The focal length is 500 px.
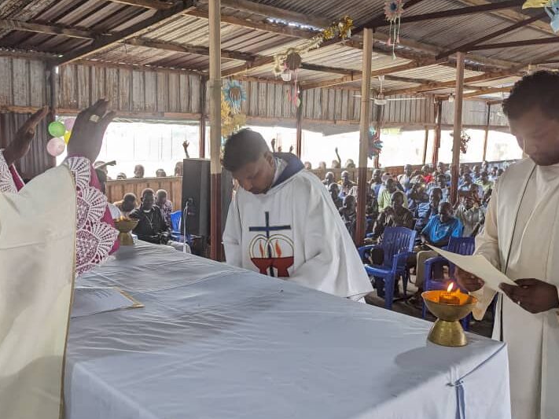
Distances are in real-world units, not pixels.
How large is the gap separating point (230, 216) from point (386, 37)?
7.35 m

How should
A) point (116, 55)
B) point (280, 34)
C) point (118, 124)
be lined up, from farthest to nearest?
1. point (118, 124)
2. point (116, 55)
3. point (280, 34)

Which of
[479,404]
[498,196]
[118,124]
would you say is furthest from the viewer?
[118,124]

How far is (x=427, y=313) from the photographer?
5.71m

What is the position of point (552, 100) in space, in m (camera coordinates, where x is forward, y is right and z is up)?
(2.07, 1.11, 0.45)

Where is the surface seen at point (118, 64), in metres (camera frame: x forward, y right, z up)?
(12.08, -4.00, 3.59)

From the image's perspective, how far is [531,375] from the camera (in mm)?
2283

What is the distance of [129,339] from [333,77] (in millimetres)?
14707

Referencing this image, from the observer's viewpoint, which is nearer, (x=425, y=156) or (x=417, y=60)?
(x=417, y=60)

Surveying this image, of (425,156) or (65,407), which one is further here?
(425,156)

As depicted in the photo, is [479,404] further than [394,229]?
No

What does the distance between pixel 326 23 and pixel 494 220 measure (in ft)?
21.7

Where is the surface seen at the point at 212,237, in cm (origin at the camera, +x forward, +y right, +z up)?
(685, -92, -39)

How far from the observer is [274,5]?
7.60 metres

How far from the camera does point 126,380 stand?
1224 mm

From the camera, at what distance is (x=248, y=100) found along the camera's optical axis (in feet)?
49.1

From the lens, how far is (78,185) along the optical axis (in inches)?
66.5

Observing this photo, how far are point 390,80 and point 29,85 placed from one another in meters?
10.9

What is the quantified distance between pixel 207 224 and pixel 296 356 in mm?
5844

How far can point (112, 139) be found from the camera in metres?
14.1

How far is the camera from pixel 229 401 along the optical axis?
3.68 feet

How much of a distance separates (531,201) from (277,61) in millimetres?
7411

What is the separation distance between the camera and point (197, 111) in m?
13.9
